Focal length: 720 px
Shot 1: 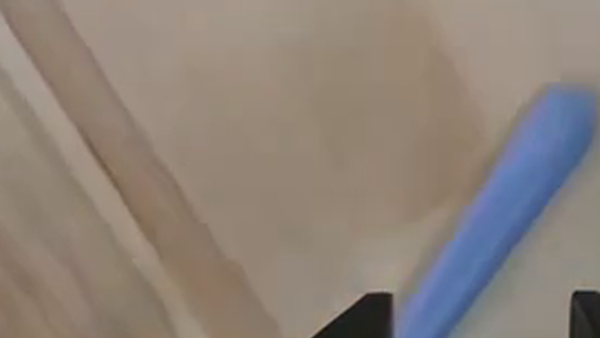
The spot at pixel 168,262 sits 19.2 cm from the camera.
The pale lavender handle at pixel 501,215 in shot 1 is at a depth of 19.3 cm.
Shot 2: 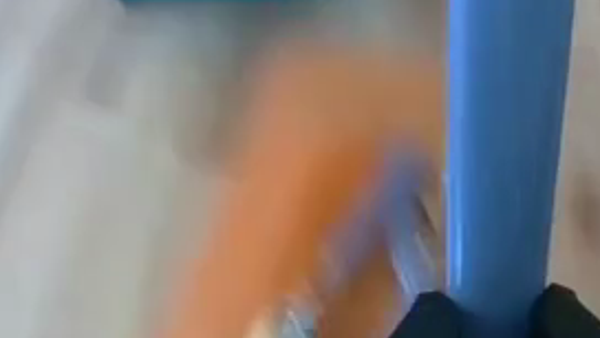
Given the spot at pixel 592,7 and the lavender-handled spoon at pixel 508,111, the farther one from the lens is the spot at pixel 592,7.
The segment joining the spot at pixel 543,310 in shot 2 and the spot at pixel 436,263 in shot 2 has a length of 27.9 cm.
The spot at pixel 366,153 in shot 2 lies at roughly 41.9 cm from the camera.
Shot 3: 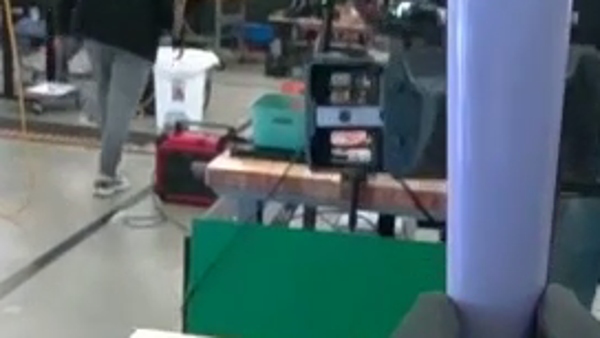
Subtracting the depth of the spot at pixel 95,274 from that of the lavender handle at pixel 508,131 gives -320.2 cm.
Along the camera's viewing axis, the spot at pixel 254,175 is 176.2 cm out.
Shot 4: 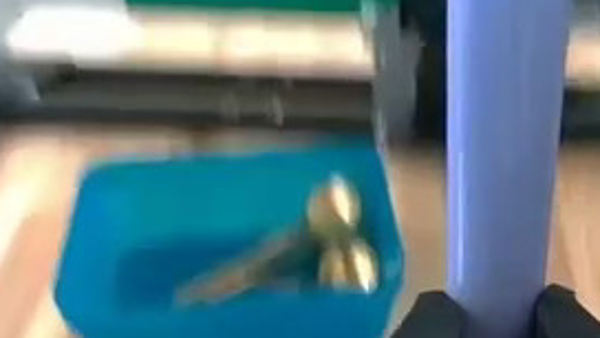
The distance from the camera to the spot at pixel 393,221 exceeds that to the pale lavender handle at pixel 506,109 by 34.5 cm.
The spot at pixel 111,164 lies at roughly 45.3 cm from the camera.
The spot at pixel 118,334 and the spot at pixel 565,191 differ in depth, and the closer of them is the spot at pixel 118,334.
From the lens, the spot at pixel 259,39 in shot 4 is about 70.1 cm away.
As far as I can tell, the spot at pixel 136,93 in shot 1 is 18.8 cm from the camera.
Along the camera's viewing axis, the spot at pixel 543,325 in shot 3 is 8.7 cm out.
